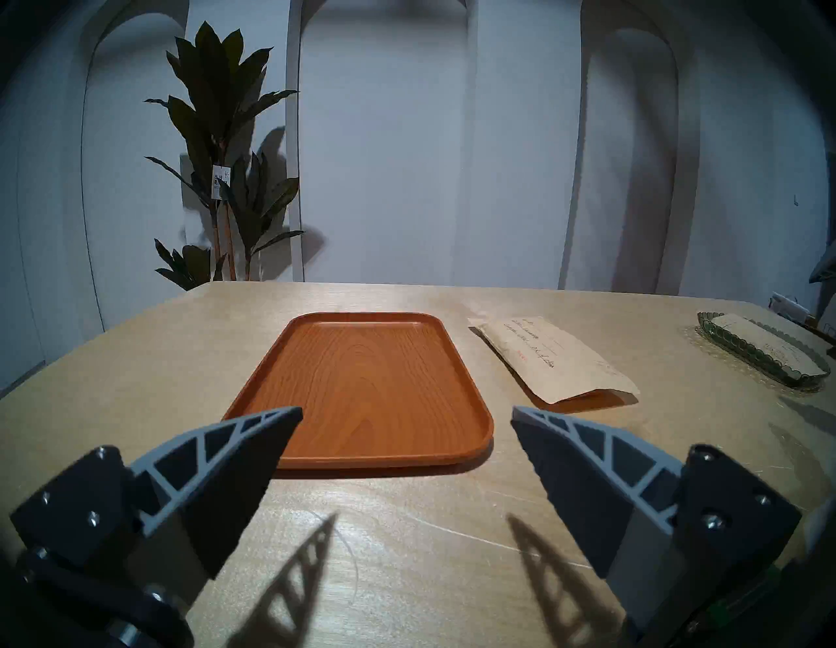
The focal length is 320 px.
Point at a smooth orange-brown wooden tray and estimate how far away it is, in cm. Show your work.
Location: (384, 390)
Opposite edges: (241, 390), (477, 390)
Size in the image = 477 - 241 = 236 px
Real size ~ 17.3 cm
Distance from the camera = focal length * real size / size in the image = 320 * 17.3 / 236 = 23.5 cm
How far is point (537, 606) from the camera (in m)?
0.104
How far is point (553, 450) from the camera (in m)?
0.088
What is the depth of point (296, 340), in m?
0.324
